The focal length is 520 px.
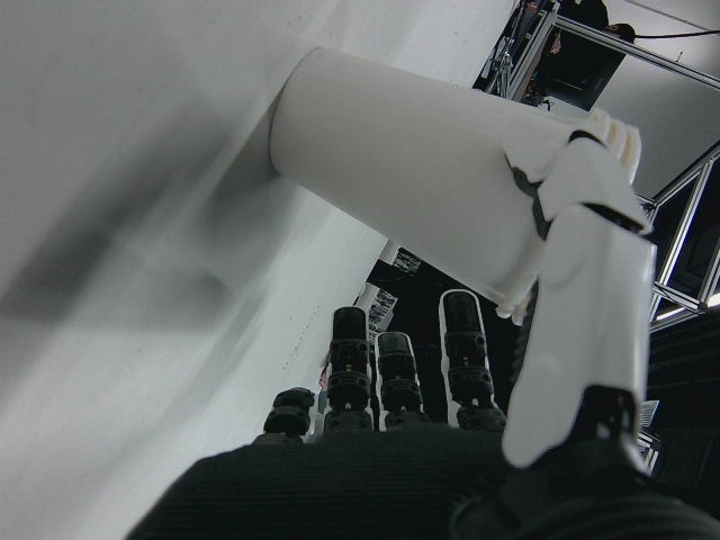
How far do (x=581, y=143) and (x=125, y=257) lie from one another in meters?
0.12

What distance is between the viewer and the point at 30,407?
0.455 ft

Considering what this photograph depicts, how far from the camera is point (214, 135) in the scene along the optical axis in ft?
0.52

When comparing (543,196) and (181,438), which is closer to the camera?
(543,196)

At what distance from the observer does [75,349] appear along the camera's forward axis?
0.15 meters

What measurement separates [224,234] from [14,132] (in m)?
0.10

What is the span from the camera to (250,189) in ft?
0.65

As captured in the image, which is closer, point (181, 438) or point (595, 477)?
point (595, 477)

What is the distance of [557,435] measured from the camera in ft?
0.23

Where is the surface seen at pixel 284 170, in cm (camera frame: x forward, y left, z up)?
(20.5, 3.0, 4.1)

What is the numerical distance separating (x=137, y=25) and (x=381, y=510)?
10.9cm

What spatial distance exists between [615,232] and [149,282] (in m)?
0.14

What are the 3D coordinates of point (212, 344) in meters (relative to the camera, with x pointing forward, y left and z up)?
(0.235, 0.067, -0.032)

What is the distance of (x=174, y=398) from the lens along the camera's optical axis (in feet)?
0.74

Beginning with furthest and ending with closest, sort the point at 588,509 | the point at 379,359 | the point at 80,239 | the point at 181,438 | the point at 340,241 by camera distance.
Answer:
the point at 340,241 > the point at 181,438 > the point at 379,359 > the point at 80,239 > the point at 588,509

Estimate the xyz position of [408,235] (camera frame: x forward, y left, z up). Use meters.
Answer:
(0.186, -0.017, 0.014)

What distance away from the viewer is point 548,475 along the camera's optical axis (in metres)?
0.07

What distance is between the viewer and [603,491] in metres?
0.06

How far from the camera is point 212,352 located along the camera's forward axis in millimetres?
239

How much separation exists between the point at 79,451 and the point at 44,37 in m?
0.13

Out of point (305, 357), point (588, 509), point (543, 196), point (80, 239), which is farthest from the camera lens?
point (305, 357)
